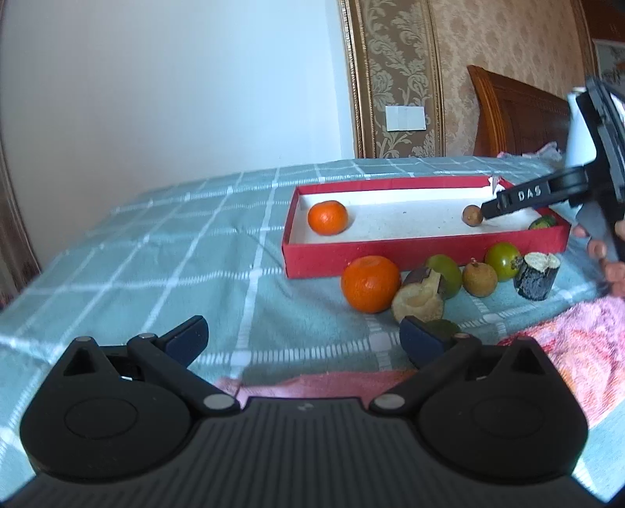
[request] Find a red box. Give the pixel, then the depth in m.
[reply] column 421, row 249, 0.23 meters
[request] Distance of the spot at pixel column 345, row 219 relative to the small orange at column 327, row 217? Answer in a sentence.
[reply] My estimate is 0.02 meters.
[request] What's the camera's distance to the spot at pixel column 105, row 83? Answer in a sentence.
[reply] The spot at pixel column 105, row 83 sits about 0.65 meters away.
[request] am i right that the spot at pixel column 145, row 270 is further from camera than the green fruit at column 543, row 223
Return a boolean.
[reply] True
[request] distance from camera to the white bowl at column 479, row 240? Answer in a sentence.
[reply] I don't see the white bowl anywhere in the frame.
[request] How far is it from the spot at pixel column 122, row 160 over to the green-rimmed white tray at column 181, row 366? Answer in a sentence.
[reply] I can't find the green-rimmed white tray in this picture.
